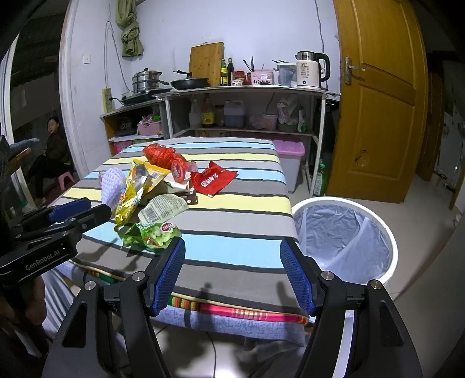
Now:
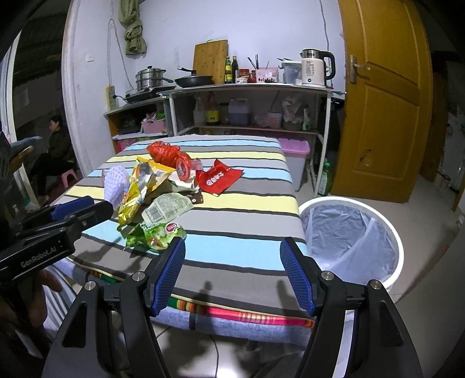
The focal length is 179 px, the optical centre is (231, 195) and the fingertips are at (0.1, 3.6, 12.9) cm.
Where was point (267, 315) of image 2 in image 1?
[260, 311]
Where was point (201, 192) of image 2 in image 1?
[196, 193]
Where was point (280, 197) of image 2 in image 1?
[273, 198]
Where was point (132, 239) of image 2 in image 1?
[129, 239]
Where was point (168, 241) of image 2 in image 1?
[163, 240]
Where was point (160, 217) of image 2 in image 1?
[156, 217]
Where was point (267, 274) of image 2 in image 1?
[261, 272]
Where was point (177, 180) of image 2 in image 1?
[173, 182]
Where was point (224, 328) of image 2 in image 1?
[218, 324]
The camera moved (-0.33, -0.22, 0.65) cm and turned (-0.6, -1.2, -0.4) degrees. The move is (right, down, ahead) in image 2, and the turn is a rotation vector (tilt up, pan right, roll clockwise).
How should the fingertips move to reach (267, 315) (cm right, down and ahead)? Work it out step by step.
In image 1: (260, 311)
Lens distortion: too large to triangulate
Estimated depth ≈ 13.4 cm
Right of the camera ≈ 3.3 cm
Down from the camera ≈ 10.9 cm
From the fingertips = (right, down, depth) - fingertips = (3.3, 10.9, 13.4) - (0.1, 3.6, 12.9) = (3.2, 7.3, 0.5) cm
Between the fingers? no
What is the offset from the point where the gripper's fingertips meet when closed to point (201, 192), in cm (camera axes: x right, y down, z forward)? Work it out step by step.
In image 1: (196, 193)
Lens distortion: small
Without the rotation = (196, 193) rotated by (0.6, 1.2, 0.4) degrees = (200, 191)
Disparity in x = 200 - 201 = -1 px, too small to triangulate
Estimated depth ≈ 30.4 cm
Right of the camera = (x - centre x) * depth / focal length = (201 - 231) * 30.4 / 179 = -5.1 cm
Down from the camera = (y - centre y) * depth / focal length = (192 - 195) * 30.4 / 179 = -0.5 cm
From the fingertips = (right, down, depth) - fingertips = (-5.1, -0.5, 30.4) - (0.1, 3.6, 12.9) = (-5.2, -4.1, 17.5) cm
Between the fingers? no
